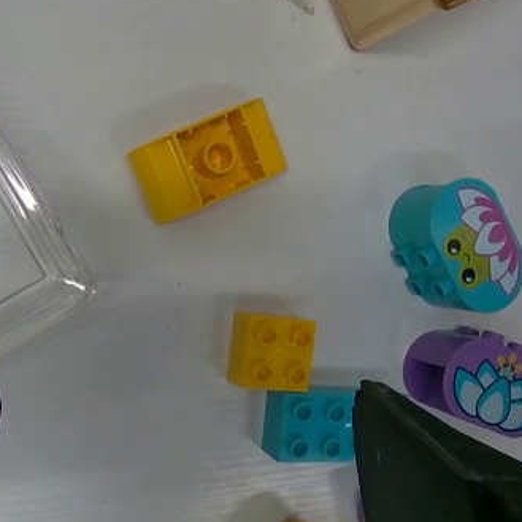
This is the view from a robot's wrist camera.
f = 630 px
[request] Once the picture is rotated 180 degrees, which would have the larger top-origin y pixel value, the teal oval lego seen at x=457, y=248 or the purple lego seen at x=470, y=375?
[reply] the teal oval lego
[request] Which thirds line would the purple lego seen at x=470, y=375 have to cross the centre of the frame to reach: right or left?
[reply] left
